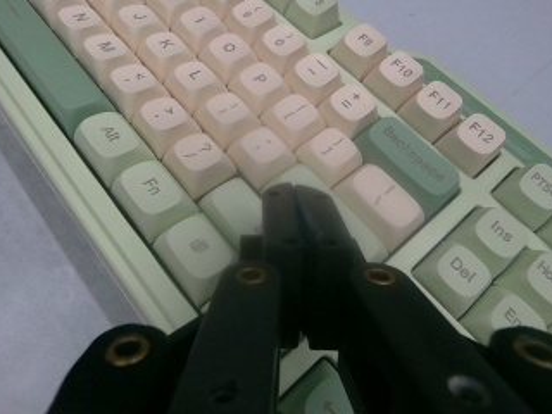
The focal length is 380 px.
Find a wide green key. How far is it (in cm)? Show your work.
Location: (69, 94)
Edge pixels: (21, 72), (59, 43)
Apparent span = √((59 − 21)² + (72 − 43)²) = 48 px
Real span ≈ 1.7 cm
Distance from the camera = focal length × real span ÷ apparent span = 380 × 1.7 ÷ 48 = 13.5 cm
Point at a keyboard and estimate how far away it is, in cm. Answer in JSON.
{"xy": [181, 104], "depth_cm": 13.2}
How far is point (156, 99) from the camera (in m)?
0.127
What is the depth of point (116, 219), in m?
0.111
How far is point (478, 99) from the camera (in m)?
0.152
